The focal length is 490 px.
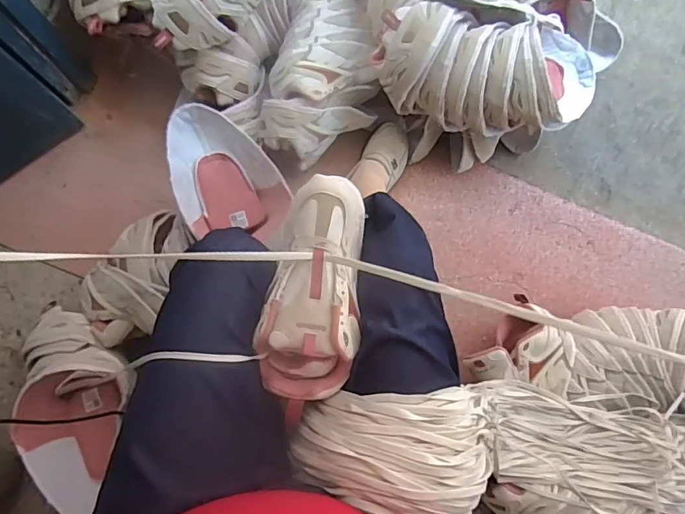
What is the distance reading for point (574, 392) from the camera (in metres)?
0.799

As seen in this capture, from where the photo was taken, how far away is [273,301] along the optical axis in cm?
48.1

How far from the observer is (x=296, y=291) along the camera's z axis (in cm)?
48.1

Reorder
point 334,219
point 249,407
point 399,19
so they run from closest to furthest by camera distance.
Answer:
1. point 249,407
2. point 334,219
3. point 399,19

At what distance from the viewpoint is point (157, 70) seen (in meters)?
0.963

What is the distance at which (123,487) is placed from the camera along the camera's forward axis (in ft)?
1.459

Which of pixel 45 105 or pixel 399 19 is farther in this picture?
pixel 45 105

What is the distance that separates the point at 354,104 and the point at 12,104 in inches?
22.17

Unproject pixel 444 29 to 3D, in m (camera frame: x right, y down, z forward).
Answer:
(0.160, -0.353, 0.761)

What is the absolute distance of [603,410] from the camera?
81.2cm

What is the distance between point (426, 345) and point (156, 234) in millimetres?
486

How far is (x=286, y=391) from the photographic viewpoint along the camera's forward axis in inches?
19.02

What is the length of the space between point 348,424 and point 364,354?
0.224 feet

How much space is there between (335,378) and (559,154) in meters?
0.812

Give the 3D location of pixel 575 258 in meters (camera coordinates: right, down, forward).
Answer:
(0.479, 0.005, 0.979)

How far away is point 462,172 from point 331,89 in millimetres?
320

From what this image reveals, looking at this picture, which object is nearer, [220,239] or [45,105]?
[220,239]

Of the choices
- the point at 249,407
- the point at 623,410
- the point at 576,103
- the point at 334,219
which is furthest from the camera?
the point at 576,103

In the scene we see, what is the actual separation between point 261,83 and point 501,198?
517 mm

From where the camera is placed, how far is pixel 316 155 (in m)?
0.894

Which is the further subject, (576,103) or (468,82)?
(576,103)

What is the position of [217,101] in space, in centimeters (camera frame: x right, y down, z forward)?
(-21.6, -27.1, 87.2)

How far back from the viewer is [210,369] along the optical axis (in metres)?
0.462
